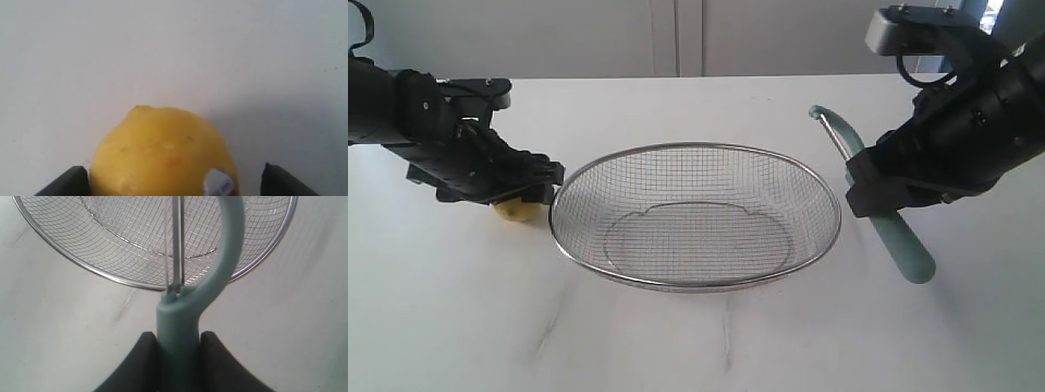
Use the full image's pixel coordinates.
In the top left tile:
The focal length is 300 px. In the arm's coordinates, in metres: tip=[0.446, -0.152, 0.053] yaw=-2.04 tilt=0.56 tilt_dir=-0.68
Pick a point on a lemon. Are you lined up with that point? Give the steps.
Lemon: at (161, 187)
Where the gripper would land: (176, 186)
Offset right in the image ≈ -0.009 m
Offset up in the image ≈ 0.002 m
Image right, in the arm's axes = (cos(yaw), sin(yaw)) = (cos(-2.04), sin(-2.04)) = (-0.452, -0.892)
Image up, in the arm's axes = (-sin(yaw), cos(yaw)) = (0.892, -0.452)
Move = offset right × image right + offset up × image up = -0.009 × (-0.452, -0.892) + 0.002 × (0.892, -0.452) = (0.006, 0.007) m
Goal = tip + move = (0.446, -0.152) + (0.006, 0.007) = (0.452, -0.145) m
Distance to move = √(0.006² + 0.007²) = 0.009 m
Lined up (within 0.02 m)? 0.009 < 0.02, so yes
